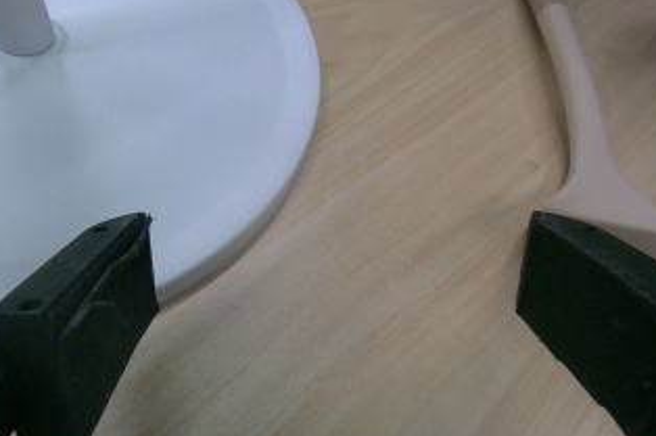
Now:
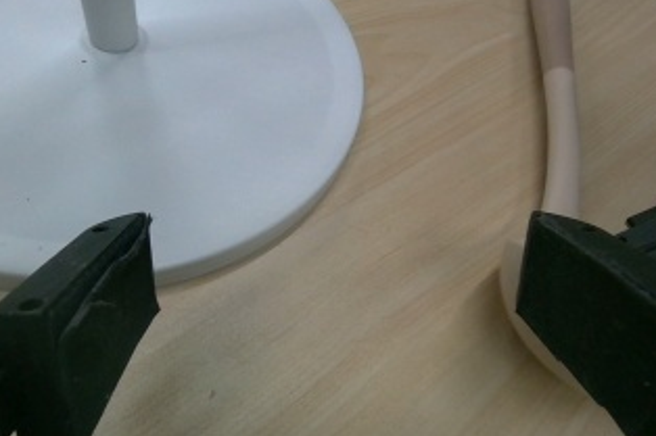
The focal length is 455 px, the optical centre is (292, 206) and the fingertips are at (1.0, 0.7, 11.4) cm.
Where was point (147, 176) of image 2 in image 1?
[69, 199]
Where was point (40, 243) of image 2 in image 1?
out of view
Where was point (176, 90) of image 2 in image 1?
[101, 95]
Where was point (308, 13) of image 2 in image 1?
out of view
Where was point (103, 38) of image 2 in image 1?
[10, 41]
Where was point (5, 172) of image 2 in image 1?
out of view
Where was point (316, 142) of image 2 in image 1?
[267, 145]
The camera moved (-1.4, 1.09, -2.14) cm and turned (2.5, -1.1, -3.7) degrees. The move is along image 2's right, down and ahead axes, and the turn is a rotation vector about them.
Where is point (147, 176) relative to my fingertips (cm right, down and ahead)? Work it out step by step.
Same point in image 1: (69, 199)
Lens distortion: small
Without the rotation = (69, 199) rotated by (-2.5, 1.1, 3.7) degrees = (80, 205)
Parallax in x = 80 - 147 = -67 px
Pixels from centre = 80 - 292 = -212 px
Depth = (focal length * move right - pixels from centre * move ahead) / parallax = (455 * (-1.4) - (-212) * (-2.14)) / (-67) = (-637 - 453.68) / (-67) = -1090.68 / (-67) = 16.3 cm
Right of the camera = (x - centre x) * depth / focal length = (147 - 292) * 16.3 / 455 = -5.2 cm
Down from the camera = (y - centre y) * depth / focal length = (176 - 206) * 16.3 / 455 = -1.1 cm
From the fingertips = (right, down, depth) - fingertips = (-5.2, -1.1, 16.3) - (1.0, 0.7, 11.4) = (-6.2, -1.8, 4.9) cm
Is that point where the fingertips would close? no
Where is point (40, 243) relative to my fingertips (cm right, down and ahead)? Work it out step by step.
Same point in image 1: out of view, so can't triangulate
Depth by eye ≈ 13.5 cm
Right of the camera = (x - centre x) * depth / focal length = (40 - 292) * 13.5 / 455 = -7.5 cm
Down from the camera = (y - centre y) * depth / focal length = (243 - 206) * 13.5 / 455 = 1.1 cm
From the fingertips = (right, down, depth) - fingertips = (-7.5, 1.1, 13.5) - (1.0, 0.7, 11.4) = (-8.5, 0.4, 2.1) cm
Is that point where the fingertips would close? no
